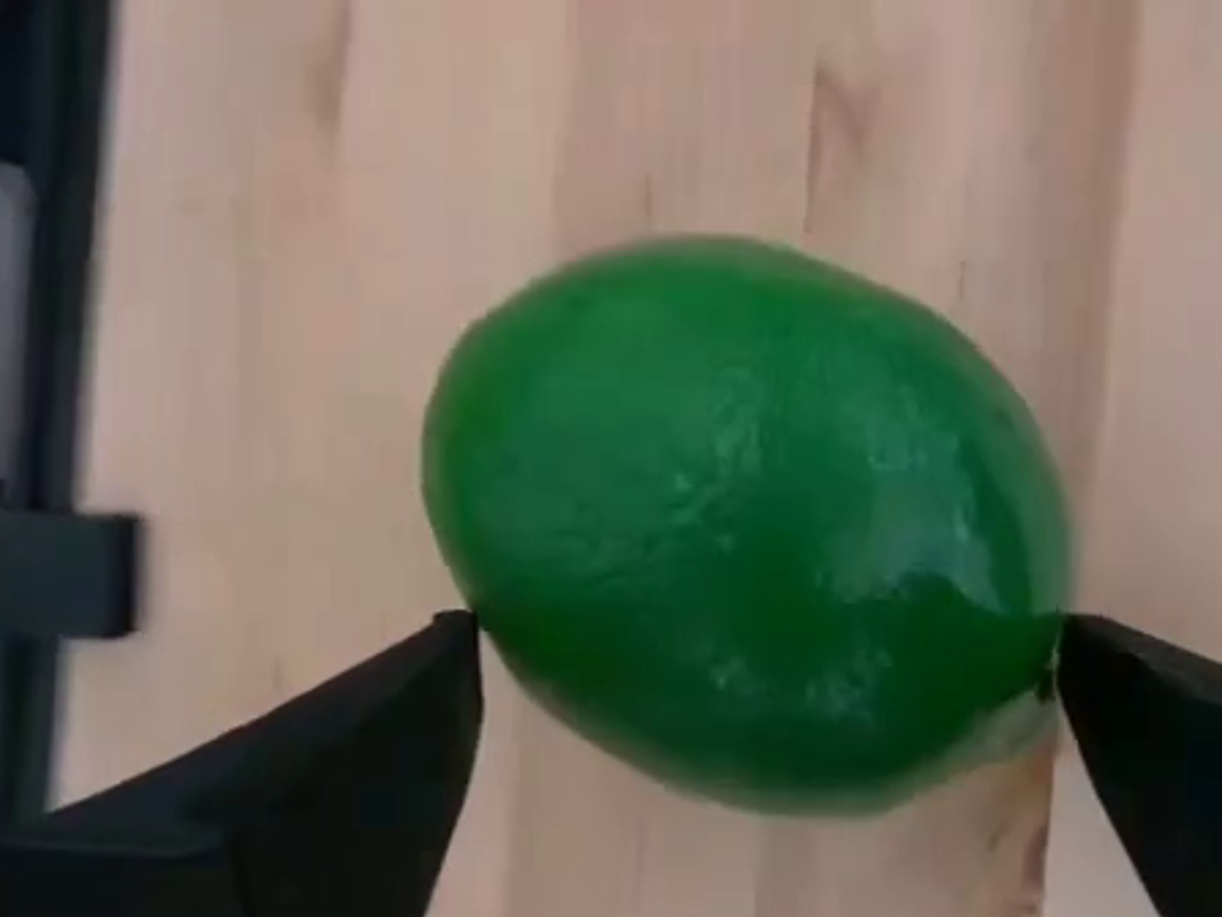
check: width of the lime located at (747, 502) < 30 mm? No
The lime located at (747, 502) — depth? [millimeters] 85 mm
